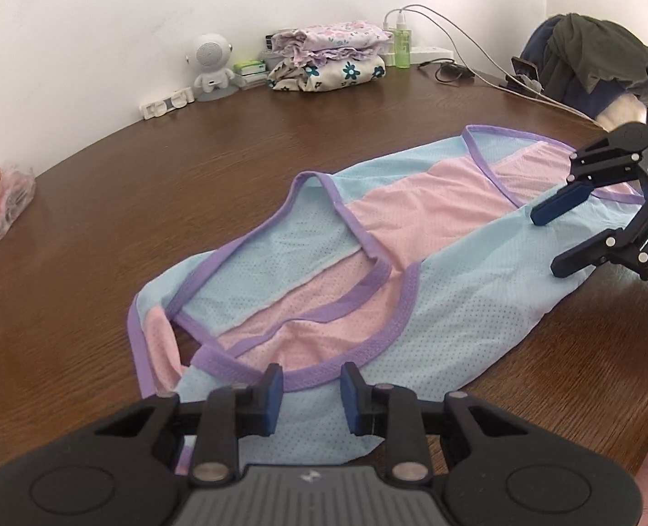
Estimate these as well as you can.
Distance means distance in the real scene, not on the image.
distance from the point at (538, 114) to the point at (295, 298) is roughly five hundred twenty-seven millimetres
distance from the point at (256, 192) to the point at (277, 223) is roughly sixty-one millimetres
distance from the point at (84, 201) to the point at (227, 511) is roughly four hundred thirty-one millimetres
The camera sees the point at (538, 114) at a depth of four hundred forty-seven millimetres.
Measured from the camera, the closer of the point at (227, 511) and the point at (332, 60) is the point at (227, 511).
Between the point at (277, 223) and the point at (84, 201), the one more in the foreground is the point at (277, 223).
Judging by eye, the point at (256, 192) is three hundred one millimetres from the camera.
